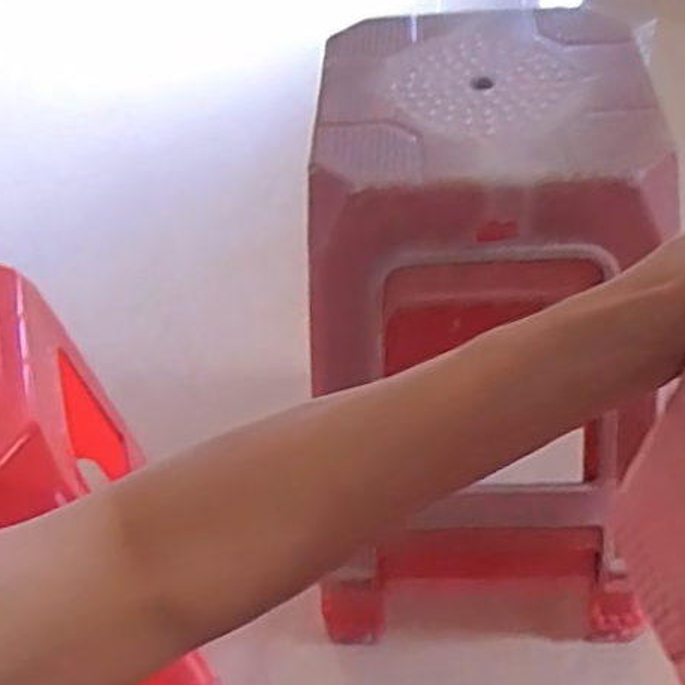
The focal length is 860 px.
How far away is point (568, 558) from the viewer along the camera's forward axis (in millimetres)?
891

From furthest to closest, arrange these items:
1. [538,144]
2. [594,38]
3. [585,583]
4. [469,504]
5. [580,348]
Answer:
1. [585,583]
2. [469,504]
3. [594,38]
4. [538,144]
5. [580,348]

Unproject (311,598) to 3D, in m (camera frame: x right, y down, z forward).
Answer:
(-0.037, 0.306, 1.038)

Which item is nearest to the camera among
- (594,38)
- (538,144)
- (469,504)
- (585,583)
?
(538,144)

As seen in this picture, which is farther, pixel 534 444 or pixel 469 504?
pixel 469 504

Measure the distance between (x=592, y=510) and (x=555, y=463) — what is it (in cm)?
6.9

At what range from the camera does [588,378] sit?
31.8cm

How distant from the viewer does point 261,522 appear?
0.33m

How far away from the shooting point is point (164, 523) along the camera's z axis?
1.043 feet

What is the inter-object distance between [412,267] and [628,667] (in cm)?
62.1

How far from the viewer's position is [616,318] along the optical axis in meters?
0.31

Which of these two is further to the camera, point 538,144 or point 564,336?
point 538,144

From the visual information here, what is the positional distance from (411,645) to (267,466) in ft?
2.49

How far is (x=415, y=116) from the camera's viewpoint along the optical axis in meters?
0.68

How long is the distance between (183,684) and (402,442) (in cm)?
68.8

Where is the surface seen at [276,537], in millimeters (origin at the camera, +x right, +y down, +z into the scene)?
(-25, 73, 325)

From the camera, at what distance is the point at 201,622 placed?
12.79 inches

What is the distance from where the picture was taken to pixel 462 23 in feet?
2.54

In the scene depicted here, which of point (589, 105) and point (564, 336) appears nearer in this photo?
point (564, 336)

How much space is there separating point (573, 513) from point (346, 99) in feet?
1.47

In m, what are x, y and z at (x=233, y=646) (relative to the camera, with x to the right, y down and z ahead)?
(-0.130, 0.363, 1.044)

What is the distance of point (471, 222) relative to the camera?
0.62m
